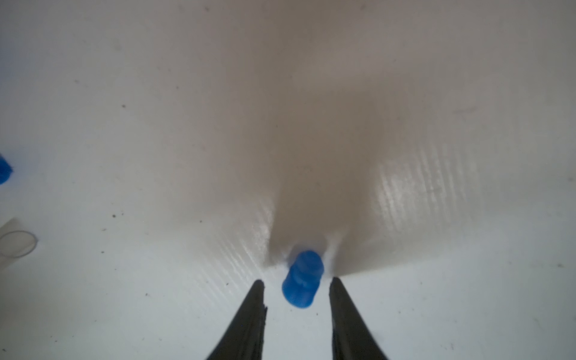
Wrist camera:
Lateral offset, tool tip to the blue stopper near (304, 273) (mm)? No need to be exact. Right: 5 millimeters.
